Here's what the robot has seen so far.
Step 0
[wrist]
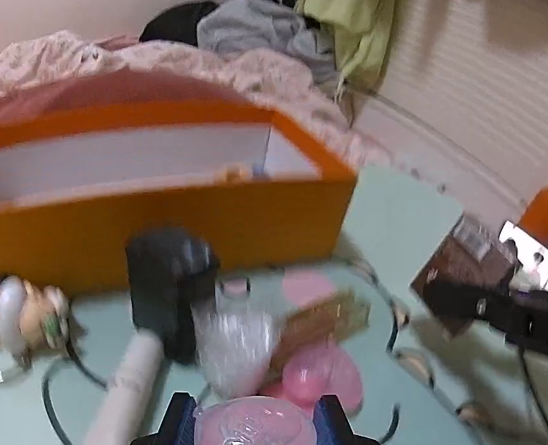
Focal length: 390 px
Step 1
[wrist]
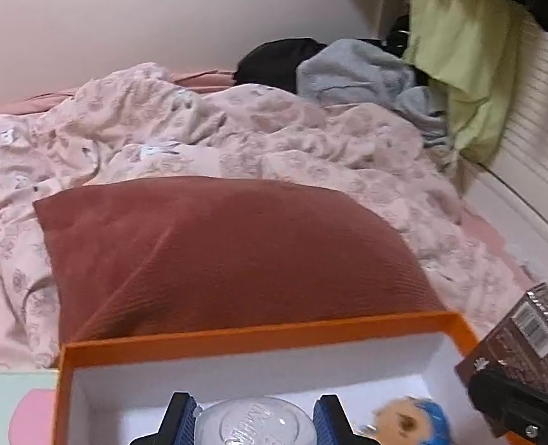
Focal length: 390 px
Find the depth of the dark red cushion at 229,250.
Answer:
In this image, the depth of the dark red cushion at 229,250 is roughly 266 mm.
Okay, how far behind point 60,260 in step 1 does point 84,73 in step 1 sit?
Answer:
Compared with point 60,260 in step 1, point 84,73 in step 1 is farther from the lens by 712 mm.
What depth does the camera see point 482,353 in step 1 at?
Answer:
As far as I can tell, point 482,353 in step 1 is 142 mm from the camera.
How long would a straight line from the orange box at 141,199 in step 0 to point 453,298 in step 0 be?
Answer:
Going straight from the orange box at 141,199 in step 0 to point 453,298 in step 0 covers 161 mm.
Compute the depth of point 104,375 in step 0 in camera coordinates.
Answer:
The z-distance from the camera to point 104,375 in step 0 is 160 mm.
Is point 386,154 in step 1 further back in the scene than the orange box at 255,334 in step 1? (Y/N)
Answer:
Y
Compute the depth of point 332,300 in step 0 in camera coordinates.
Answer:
The photo places point 332,300 in step 0 at a depth of 211 mm.
